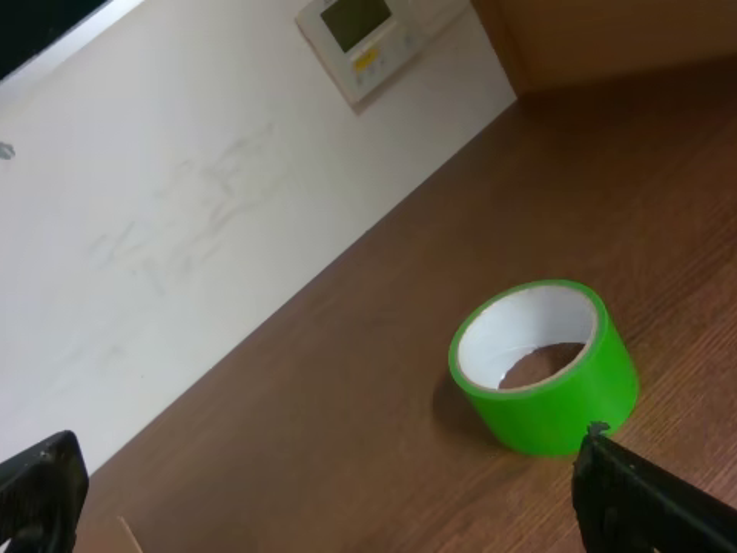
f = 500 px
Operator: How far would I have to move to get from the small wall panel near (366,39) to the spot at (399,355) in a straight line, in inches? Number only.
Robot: 16.1
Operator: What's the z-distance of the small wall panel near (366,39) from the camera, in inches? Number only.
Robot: 24.2
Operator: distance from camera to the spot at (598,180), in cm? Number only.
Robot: 45.6
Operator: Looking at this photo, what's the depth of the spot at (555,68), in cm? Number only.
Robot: 67.2
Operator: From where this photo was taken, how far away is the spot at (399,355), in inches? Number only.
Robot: 16.5
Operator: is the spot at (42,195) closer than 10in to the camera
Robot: No
